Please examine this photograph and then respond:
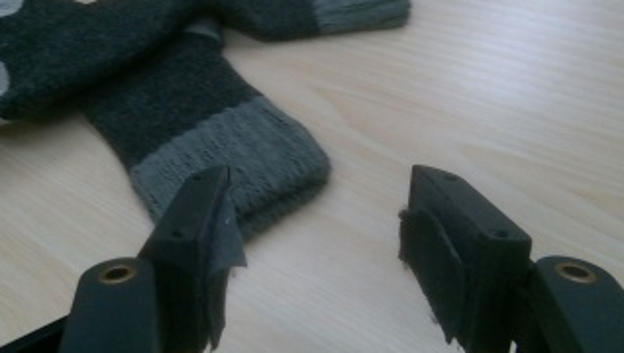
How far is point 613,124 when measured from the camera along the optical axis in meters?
0.22

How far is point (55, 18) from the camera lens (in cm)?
26.8

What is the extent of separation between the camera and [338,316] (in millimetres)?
169

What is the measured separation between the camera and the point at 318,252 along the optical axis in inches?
7.32

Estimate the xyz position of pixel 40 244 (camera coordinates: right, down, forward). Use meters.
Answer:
(-0.130, 0.032, 0.195)

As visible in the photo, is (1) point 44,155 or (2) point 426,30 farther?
(2) point 426,30

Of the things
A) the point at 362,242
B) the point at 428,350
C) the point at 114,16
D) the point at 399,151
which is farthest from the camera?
the point at 114,16

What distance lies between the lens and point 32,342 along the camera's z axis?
6.0 centimetres

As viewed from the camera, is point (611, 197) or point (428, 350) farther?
point (611, 197)

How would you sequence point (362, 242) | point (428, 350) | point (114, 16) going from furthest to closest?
point (114, 16)
point (362, 242)
point (428, 350)

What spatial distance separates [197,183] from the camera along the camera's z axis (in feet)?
0.30

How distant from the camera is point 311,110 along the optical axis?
23.8 centimetres

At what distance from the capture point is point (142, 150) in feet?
0.69

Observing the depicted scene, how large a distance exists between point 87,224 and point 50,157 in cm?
5.8

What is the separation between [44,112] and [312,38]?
17.5cm

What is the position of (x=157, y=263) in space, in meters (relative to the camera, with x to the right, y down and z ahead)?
(-0.025, 0.014, 0.069)

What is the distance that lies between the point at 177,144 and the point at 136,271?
0.499 ft

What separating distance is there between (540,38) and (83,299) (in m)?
0.28

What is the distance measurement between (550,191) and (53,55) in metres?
0.27

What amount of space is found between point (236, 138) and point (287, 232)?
5.3cm

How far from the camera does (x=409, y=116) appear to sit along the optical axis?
231 millimetres

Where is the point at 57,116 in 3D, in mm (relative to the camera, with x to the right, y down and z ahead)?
(-154, -36, 247)
